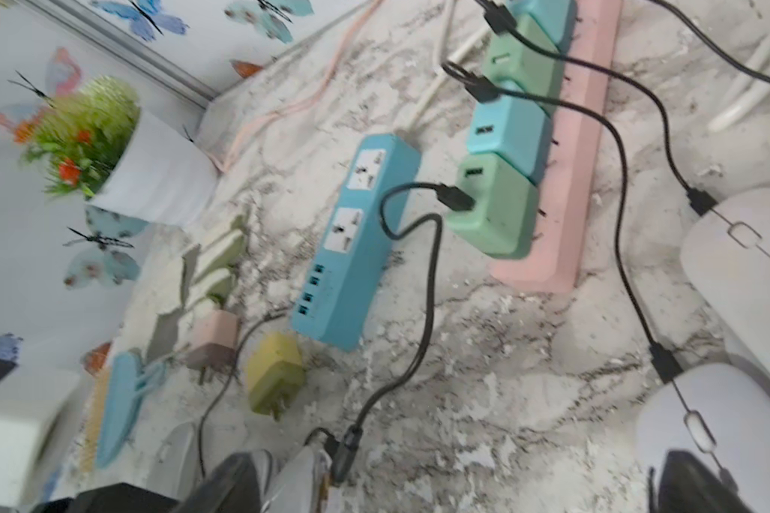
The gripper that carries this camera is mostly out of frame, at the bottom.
- The blue power strip at (352, 251), the green adapter at (492, 211): which is nearer to the fingertips?
- The green adapter
